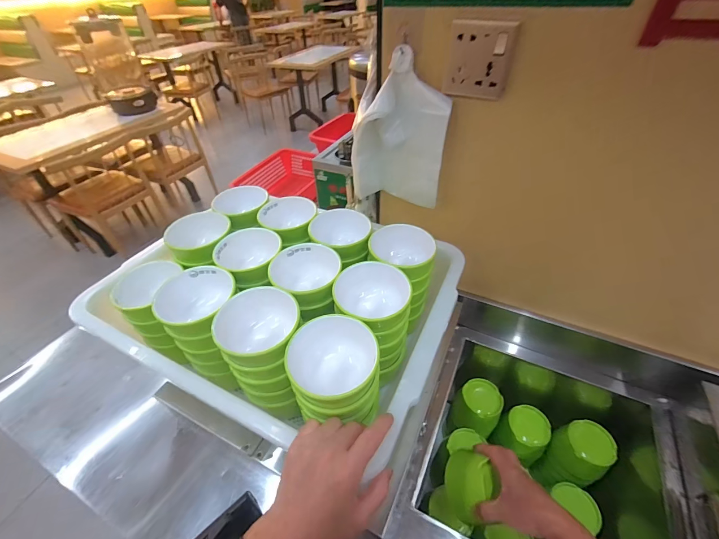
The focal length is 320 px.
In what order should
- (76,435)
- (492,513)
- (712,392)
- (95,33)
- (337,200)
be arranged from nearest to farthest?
(492,513), (712,392), (76,435), (337,200), (95,33)

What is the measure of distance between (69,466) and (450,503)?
67.0 centimetres

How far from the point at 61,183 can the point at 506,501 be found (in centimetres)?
264.9

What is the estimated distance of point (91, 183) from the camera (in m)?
1.910

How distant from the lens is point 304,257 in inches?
20.78

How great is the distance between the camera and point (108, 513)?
52.1cm

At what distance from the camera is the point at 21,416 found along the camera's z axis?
0.640 meters

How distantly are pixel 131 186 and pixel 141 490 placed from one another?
6.822ft

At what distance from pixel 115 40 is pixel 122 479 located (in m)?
2.576

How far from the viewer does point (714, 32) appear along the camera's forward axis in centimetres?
34.8

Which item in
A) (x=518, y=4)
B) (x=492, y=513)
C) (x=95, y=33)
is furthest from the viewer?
(x=95, y=33)

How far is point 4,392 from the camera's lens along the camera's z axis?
27.01 inches

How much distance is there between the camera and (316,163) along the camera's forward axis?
982 mm

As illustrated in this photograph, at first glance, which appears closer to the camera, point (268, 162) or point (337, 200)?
point (337, 200)

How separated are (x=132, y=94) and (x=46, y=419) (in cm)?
217.2

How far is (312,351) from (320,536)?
0.181m

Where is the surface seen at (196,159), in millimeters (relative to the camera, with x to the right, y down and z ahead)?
(-1198, -810, 2360)

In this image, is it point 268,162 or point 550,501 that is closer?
point 550,501

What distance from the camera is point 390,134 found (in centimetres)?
54.6

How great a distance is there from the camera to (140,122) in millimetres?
2027

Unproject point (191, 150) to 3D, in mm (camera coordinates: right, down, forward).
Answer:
(-1218, -869, 2327)

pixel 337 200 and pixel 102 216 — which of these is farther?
pixel 102 216

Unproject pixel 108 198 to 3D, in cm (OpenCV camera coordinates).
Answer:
(-154.4, -44.0, 197.3)
